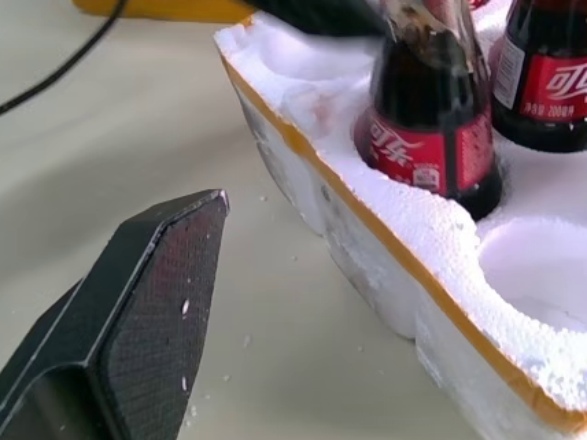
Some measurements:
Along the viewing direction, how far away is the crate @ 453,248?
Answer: Depth: 18.5 cm.
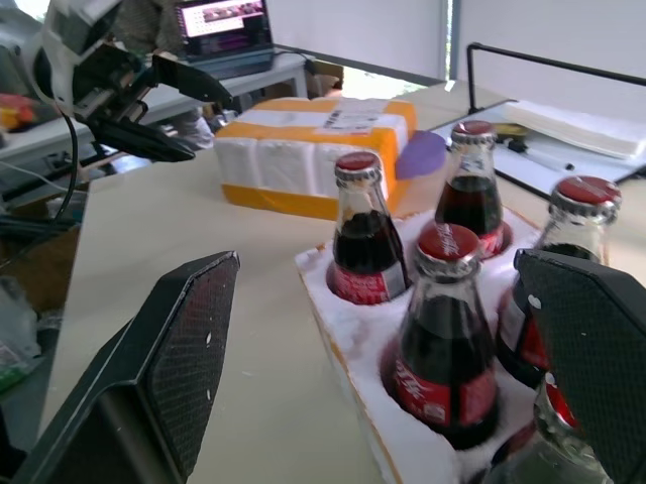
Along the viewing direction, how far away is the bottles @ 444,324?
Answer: Depth: 18.1 cm.
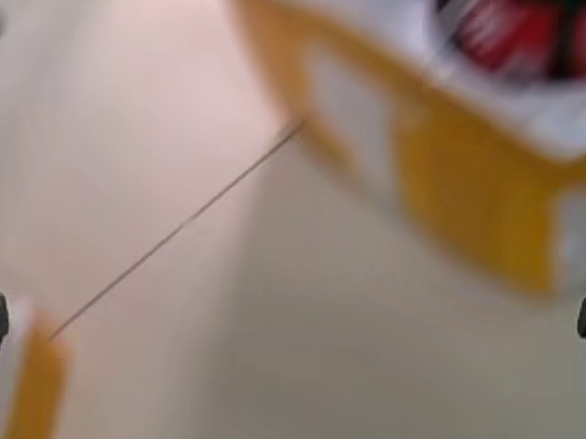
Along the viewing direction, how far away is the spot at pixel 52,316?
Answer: Depth: 33.1 cm.
